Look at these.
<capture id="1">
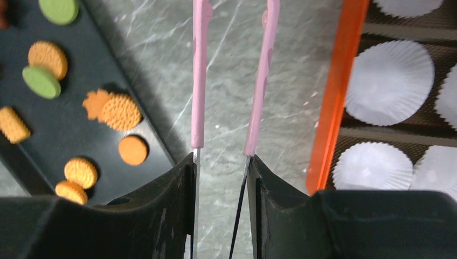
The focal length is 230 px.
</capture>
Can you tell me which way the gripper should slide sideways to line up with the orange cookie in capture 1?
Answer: Left.
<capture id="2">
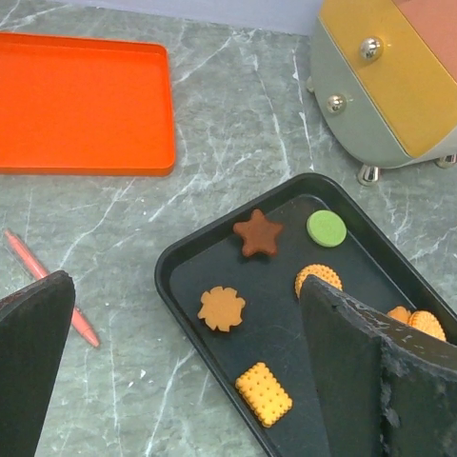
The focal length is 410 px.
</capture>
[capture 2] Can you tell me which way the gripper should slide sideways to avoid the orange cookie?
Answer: Left.
